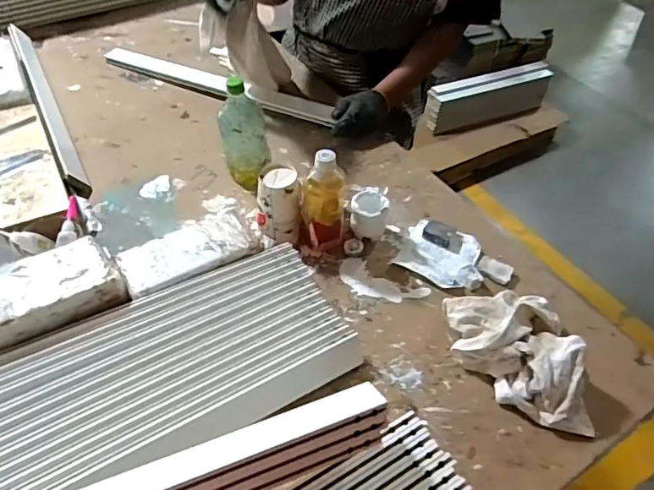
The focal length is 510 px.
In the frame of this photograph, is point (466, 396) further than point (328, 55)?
No

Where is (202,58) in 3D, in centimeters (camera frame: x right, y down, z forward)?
(-33.8, -50.6, 136.6)

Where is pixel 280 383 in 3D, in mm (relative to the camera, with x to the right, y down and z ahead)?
(-62, 183, 670)

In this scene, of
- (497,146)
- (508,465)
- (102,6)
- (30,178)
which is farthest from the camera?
(497,146)

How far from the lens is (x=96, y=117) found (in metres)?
1.120

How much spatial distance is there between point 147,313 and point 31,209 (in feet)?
0.983

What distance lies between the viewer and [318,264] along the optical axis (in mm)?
869

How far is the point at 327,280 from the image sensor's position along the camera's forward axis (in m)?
0.841

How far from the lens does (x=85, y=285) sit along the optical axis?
67.8 centimetres

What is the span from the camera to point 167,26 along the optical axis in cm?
143.4

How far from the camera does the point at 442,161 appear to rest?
7.753 ft

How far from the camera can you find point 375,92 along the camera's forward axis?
114.8 centimetres

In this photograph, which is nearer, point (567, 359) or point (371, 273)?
point (567, 359)

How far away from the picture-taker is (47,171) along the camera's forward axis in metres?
0.880

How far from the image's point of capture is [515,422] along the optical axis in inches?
27.42

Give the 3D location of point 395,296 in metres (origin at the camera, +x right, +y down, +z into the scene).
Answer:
(0.110, 0.084, 0.820)

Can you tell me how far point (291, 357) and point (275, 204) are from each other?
25.6 centimetres

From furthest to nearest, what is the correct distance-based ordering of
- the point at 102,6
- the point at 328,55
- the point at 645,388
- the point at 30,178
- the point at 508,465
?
the point at 102,6 > the point at 328,55 > the point at 30,178 > the point at 645,388 > the point at 508,465

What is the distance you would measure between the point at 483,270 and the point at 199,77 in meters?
0.890

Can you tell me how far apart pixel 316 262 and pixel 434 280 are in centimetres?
19.8

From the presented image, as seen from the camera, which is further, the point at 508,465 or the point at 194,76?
the point at 194,76

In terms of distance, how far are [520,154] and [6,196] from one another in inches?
98.73

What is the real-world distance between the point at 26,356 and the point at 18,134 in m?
0.517
